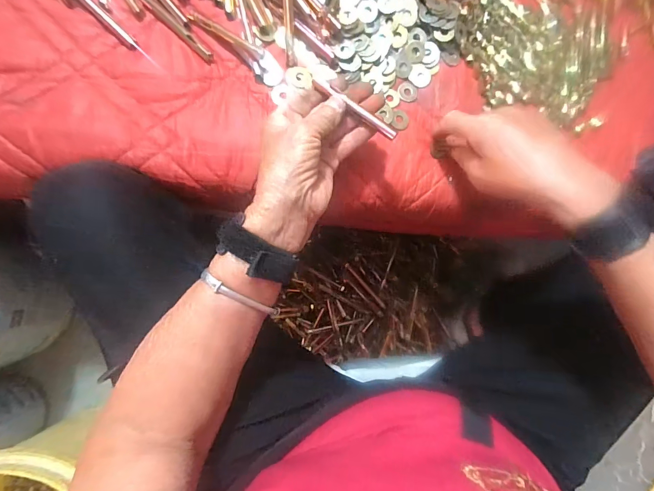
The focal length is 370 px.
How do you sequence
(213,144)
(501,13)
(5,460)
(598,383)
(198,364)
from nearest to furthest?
(198,364) → (213,144) → (501,13) → (5,460) → (598,383)

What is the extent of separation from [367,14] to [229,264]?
0.30 m

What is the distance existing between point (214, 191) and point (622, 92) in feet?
1.59

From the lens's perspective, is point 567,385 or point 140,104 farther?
point 567,385

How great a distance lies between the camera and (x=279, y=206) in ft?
0.92

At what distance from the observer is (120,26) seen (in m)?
0.37

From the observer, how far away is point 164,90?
0.37 m

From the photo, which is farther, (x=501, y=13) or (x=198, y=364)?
(x=501, y=13)

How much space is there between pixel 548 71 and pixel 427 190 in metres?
0.20

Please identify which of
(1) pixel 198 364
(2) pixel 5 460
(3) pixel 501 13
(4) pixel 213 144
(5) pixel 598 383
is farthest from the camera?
(5) pixel 598 383

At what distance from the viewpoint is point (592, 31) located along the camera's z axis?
416 mm

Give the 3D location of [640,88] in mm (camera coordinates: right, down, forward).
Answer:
(377, -189, 420)

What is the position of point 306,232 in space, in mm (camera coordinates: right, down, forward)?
(-16, -11, 303)

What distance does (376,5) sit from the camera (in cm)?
38.2

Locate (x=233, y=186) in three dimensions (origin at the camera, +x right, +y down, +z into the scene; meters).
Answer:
(-0.091, -0.058, 0.368)

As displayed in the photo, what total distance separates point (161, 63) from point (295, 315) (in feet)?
1.50

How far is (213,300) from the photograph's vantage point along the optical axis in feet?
0.93

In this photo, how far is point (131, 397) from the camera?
0.891 feet

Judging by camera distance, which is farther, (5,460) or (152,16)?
(5,460)

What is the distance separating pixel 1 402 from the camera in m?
0.64

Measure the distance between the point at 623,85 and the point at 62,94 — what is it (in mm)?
607

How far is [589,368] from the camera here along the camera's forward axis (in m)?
0.59

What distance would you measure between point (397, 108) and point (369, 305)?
36.8cm
